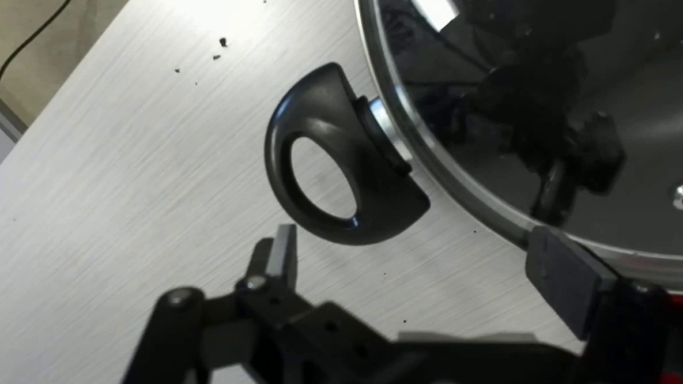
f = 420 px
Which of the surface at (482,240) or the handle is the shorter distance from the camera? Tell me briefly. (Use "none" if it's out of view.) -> The closer one is the handle.
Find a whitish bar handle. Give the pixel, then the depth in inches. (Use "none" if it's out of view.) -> none
